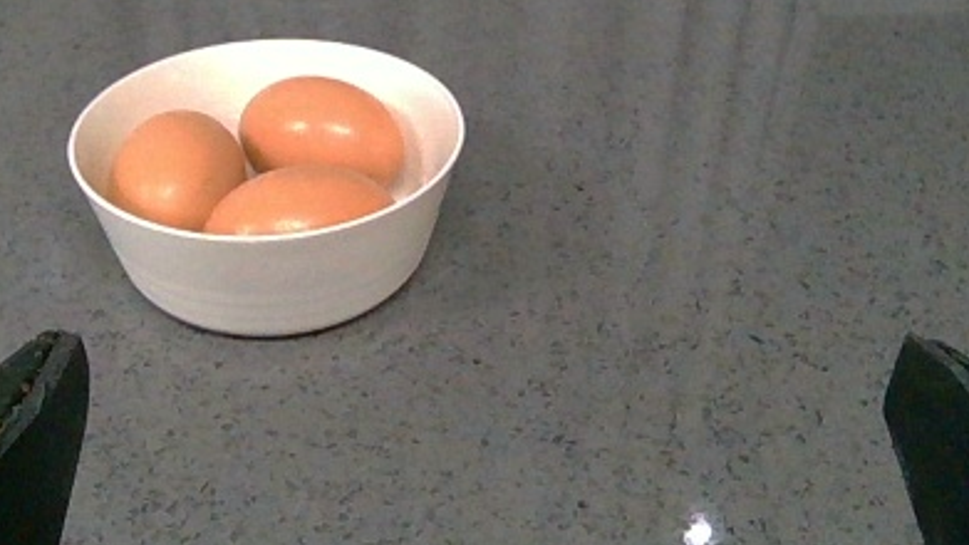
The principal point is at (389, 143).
- Relative to the camera, where is the egg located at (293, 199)? Axes are x right, y down, z forward; units are centimeters.
= (-2.7, 1.5, 27.2)
